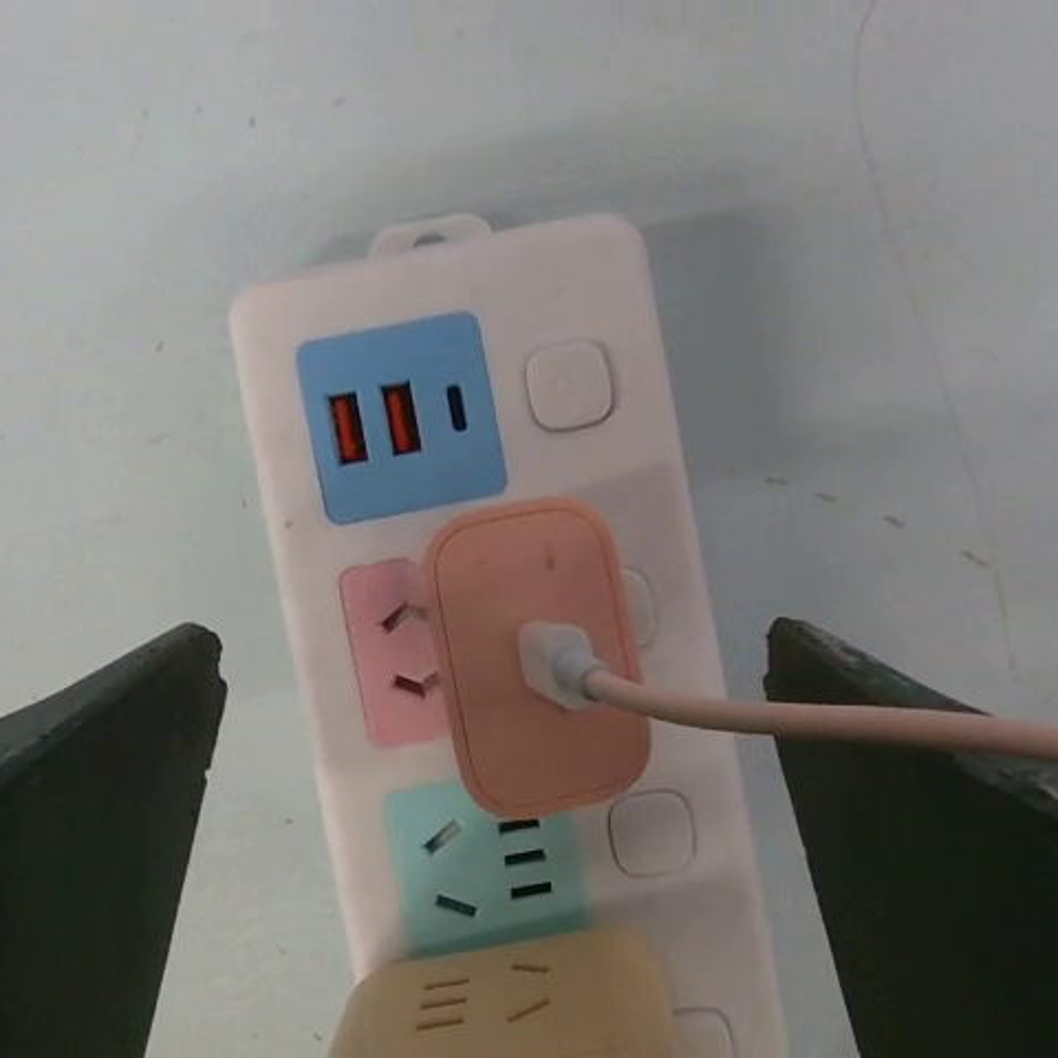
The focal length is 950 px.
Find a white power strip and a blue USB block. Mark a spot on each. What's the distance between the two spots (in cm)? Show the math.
White power strip: at (450, 362), depth ~ 17.4 cm
Blue USB block: at (393, 380), depth ~ 17.4 cm
Offset across the image ~ 1.1 cm
Depth offset = 17.4 - 17.4 = 0.0 cm
Distance = sqrt(offset across the image**2 + depth offset**2) = sqrt(1.1**2 + 0.0**2) = 1.1 cm
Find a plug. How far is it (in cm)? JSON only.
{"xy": [523, 567], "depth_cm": 13.0}
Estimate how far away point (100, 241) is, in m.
0.204
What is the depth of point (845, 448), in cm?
20.4
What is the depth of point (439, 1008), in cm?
15.4
